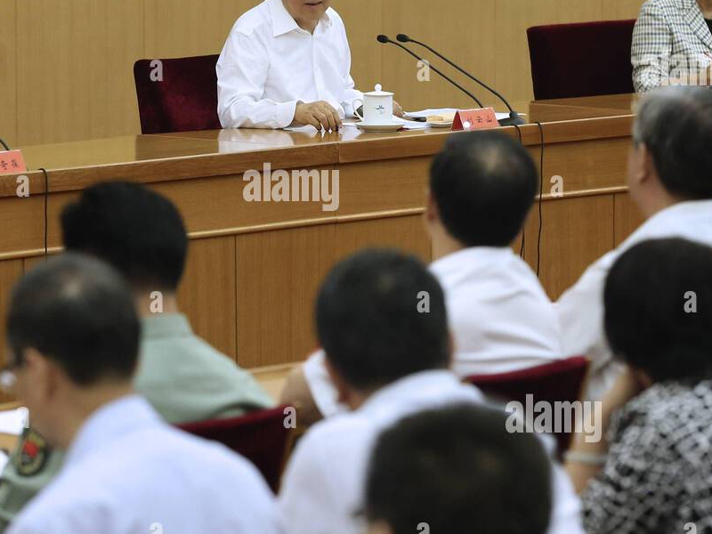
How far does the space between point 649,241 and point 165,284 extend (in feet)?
2.81

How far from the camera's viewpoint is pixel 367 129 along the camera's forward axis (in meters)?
9.83

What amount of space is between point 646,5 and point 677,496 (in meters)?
7.79

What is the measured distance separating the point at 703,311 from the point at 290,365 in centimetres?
252

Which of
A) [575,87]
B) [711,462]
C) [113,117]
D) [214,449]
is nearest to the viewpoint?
[214,449]

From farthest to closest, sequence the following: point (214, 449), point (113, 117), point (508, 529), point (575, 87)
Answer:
1. point (113, 117)
2. point (575, 87)
3. point (214, 449)
4. point (508, 529)

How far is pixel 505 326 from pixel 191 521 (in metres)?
2.22

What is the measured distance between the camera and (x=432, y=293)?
167 inches

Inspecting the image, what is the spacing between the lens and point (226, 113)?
10443 millimetres

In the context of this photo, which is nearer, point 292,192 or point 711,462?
point 711,462

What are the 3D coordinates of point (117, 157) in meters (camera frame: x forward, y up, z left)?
(8.83, 0.28, 0.62)

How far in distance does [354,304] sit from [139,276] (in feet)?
3.37

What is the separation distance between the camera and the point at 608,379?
563 centimetres

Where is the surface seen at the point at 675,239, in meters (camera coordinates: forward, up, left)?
(4.58, 0.04, -0.43)

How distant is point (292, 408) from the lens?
471cm

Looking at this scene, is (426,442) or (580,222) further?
(580,222)

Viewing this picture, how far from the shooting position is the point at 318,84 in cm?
1122

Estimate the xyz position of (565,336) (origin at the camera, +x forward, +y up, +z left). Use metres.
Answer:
(5.79, -0.12, -0.36)

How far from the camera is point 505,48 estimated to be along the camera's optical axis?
15951mm

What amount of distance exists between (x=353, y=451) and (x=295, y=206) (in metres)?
5.37

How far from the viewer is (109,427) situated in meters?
3.62

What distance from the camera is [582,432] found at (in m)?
4.83

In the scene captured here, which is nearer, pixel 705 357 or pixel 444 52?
pixel 705 357
